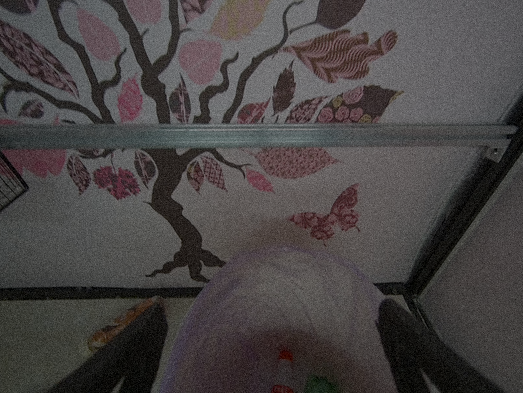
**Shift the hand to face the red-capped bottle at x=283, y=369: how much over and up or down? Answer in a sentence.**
In the plane at right angles to the fingers, the tool must move to align with the red-capped bottle at x=283, y=369 by 2.8cm to the right and 40.0cm down.

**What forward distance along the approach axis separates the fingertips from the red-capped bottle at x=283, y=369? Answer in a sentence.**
The axial distance from the jaws to the red-capped bottle at x=283, y=369 is 17.0cm.

